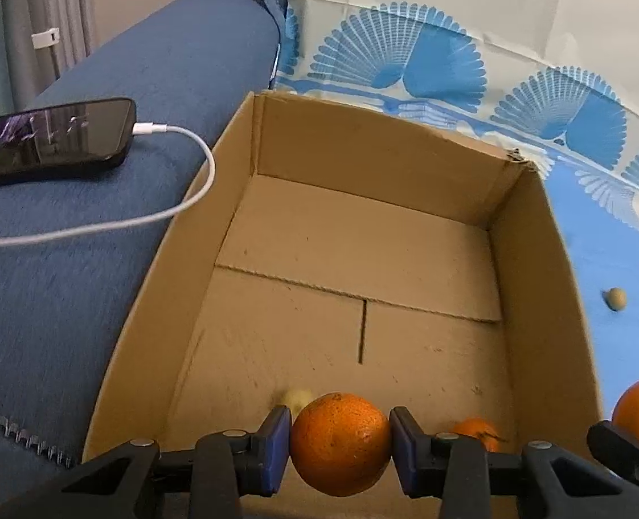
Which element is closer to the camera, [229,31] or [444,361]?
[444,361]

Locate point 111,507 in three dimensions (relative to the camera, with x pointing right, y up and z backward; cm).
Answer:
(-3.8, -4.3, -6.0)

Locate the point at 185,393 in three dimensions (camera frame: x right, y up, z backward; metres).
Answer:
(-0.098, -0.094, -0.284)

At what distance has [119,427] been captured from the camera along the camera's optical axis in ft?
0.624

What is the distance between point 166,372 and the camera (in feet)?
0.868

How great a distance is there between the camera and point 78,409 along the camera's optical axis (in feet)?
0.581

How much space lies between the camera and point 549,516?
5.4 centimetres

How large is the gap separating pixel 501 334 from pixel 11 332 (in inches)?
14.71

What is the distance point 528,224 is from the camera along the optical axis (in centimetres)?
36.2

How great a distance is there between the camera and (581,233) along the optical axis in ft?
1.714

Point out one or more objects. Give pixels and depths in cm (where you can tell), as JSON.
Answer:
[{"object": "blue sofa armrest", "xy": [69, 286], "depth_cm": 19.8}, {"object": "open brown cardboard box", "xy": [553, 298], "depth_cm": 29.6}, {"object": "white charging cable", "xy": [171, 213]}, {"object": "black smartphone", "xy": [35, 140], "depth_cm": 22.7}]

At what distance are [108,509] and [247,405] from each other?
237 millimetres

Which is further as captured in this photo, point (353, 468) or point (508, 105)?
point (508, 105)

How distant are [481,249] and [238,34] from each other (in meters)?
0.381

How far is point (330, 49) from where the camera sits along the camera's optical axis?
0.587 m

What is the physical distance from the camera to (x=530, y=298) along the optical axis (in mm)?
329

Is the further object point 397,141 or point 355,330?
point 397,141

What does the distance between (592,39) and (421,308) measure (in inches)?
22.08
